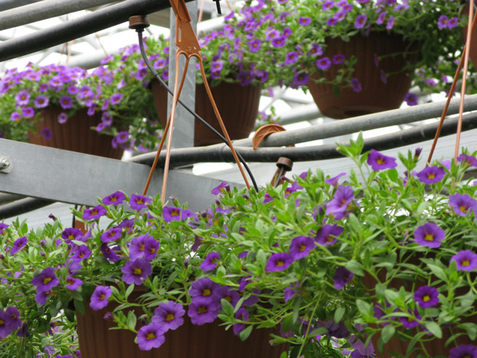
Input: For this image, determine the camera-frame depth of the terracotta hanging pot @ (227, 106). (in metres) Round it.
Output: The terracotta hanging pot @ (227, 106) sits about 2.35m away.
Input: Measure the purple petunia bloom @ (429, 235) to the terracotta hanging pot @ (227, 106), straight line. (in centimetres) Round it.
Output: Around 128cm.
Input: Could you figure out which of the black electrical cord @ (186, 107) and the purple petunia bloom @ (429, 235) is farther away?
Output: That would be the black electrical cord.
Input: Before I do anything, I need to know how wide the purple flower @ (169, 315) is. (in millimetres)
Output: The purple flower @ (169, 315): about 36mm.
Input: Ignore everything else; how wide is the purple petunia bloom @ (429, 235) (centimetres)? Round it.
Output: About 3cm.
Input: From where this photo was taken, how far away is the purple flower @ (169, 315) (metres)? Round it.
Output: That's 1.21m.
